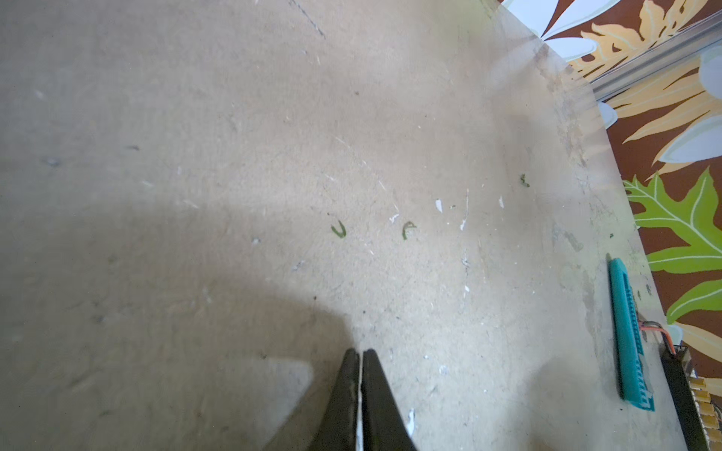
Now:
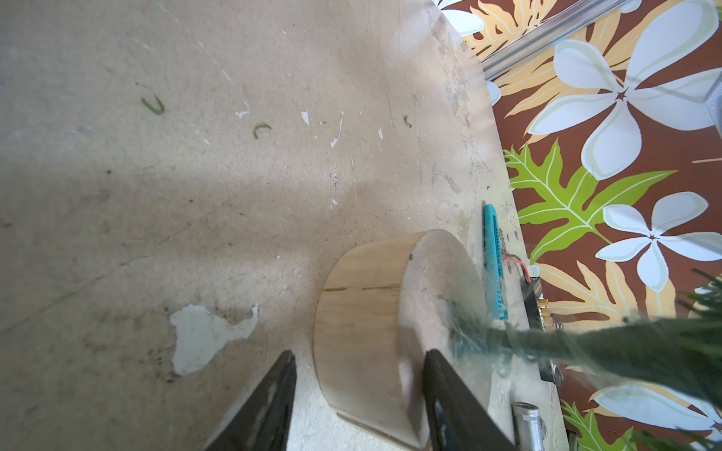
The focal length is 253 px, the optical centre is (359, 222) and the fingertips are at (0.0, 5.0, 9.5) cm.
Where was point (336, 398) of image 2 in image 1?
out of view
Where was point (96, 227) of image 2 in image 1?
[309, 349]
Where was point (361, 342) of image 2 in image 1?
out of view
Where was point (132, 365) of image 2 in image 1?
out of view
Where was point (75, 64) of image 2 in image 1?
[294, 210]
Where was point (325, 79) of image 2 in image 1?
[452, 161]
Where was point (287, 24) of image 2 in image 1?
[420, 117]
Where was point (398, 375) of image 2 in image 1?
out of view
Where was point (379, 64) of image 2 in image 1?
[495, 127]
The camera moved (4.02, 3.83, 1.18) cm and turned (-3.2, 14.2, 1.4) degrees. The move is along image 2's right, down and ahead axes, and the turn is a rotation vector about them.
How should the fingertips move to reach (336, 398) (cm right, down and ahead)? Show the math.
Match in image 1: out of view, so can't triangulate
Depth ≈ 11.4 cm
Right of the camera ≈ -1.0 cm
Down from the camera ≈ 7.4 cm
From the fingertips = (right, down, depth) - fingertips = (-1.0, 7.4, 11.4) - (0.0, 5.0, 9.5) = (-1.0, 2.4, 1.9) cm
Between the fingers? no
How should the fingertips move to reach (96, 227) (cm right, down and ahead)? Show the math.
Match in image 1: (309, 349)
Lens distortion: small
Corrected for the turn = (309, 349) rotated by (3.2, -14.2, -1.4) degrees = (245, 343)
Parallax in x = 245 - 96 = 149 px
Pixels from centre = 245 - 359 = -114 px
Depth = (focal length · move right - pixels from centre · move ahead) / parallax = (253 · 4.02 - (-114) · 1.18) / 149 = (1017.06 - (-134.52)) / 149 = 1151.58 / 149 = 7.7 cm
Right of the camera = (x - centre x) · depth / focal length = (96 - 359) · 7.7 / 253 = -8.0 cm
Down from the camera = (y - centre y) · depth / focal length = (227 - 222) · 7.7 / 253 = 0.2 cm
From the fingertips = (right, down, depth) - fingertips = (-8.0, 0.2, 7.7) - (0.0, 5.0, 9.5) = (-8.0, -4.8, -1.8) cm
Between the fingers? no
